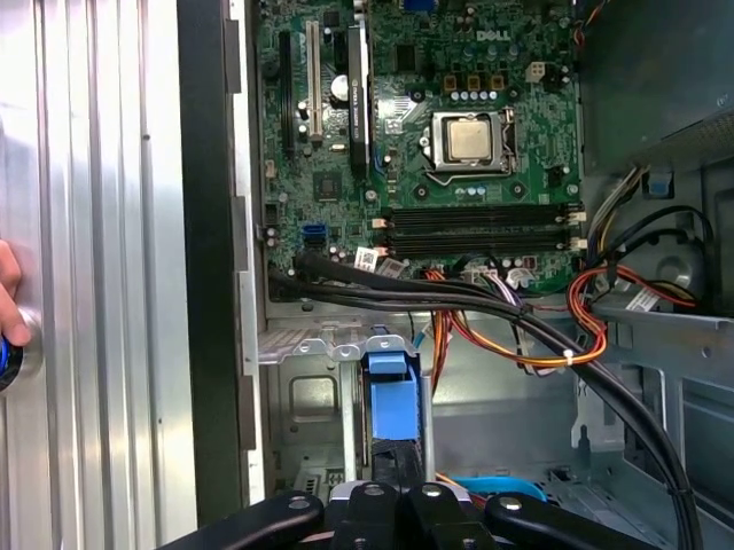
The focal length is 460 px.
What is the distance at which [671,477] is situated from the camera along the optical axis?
0.770 feet

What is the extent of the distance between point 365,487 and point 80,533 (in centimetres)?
35.7

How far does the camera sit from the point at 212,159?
185 millimetres

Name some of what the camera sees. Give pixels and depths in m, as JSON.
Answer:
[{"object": "disk", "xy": [390, 395], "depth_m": 0.204}]

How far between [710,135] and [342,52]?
0.817 feet

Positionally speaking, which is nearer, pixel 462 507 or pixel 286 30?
pixel 462 507

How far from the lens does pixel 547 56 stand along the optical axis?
0.35 meters

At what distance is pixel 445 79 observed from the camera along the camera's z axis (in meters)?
0.35

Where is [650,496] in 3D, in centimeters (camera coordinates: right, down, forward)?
(17.9, 13.6, 28.3)

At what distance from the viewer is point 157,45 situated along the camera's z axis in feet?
1.17

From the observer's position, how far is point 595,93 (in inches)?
13.46

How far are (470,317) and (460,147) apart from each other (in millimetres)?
134

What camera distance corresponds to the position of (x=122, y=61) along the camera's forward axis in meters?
0.35

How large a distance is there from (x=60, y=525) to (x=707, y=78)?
0.53 m

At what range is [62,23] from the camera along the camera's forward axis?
353mm

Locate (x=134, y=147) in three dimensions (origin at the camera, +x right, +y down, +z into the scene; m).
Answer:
(-0.184, -0.106, 0.356)

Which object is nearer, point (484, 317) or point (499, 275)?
point (499, 275)

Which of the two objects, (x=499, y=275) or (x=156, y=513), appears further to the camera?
(x=156, y=513)
